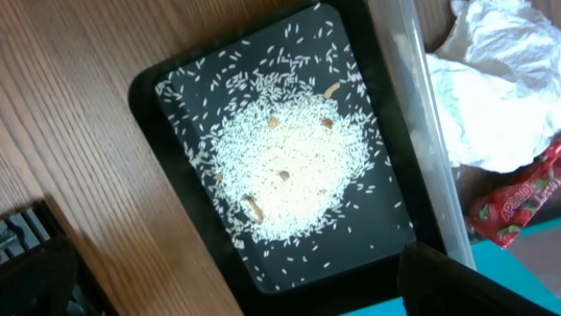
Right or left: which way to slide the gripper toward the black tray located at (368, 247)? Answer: Right
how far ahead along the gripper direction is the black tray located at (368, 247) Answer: 18.0 cm
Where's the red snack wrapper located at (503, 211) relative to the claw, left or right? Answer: Right
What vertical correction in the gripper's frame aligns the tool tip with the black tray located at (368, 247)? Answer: 17.4 cm down
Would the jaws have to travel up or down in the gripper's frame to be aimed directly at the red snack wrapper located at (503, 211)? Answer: Down
